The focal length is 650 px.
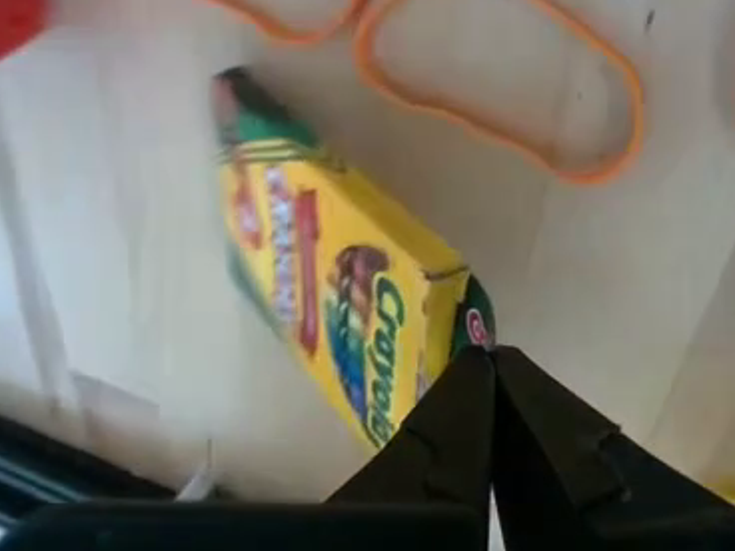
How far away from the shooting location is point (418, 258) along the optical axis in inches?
4.45

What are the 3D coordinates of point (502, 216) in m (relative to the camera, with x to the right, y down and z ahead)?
(0.036, -0.016, 0.171)

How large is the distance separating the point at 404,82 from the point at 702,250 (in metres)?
0.085

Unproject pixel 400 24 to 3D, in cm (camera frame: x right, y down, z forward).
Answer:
(0.8, -6.1, 15.5)

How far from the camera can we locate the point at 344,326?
141 mm

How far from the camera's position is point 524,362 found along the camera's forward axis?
97mm

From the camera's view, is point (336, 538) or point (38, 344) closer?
point (336, 538)

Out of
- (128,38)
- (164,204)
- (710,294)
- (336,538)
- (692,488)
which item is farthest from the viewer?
(164,204)

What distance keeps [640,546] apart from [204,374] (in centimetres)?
23.1

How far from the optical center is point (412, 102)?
0.539 feet

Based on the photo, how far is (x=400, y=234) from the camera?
12.0 centimetres

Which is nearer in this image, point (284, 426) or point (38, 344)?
point (284, 426)

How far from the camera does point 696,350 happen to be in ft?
0.547

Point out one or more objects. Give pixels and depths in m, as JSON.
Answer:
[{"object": "yellow-and-green crayon box", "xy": [326, 286], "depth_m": 0.144}]

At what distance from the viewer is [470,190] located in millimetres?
171

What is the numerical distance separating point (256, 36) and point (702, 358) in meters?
0.147

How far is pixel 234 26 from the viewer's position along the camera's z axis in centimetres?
17.5

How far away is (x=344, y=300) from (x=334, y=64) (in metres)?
0.067
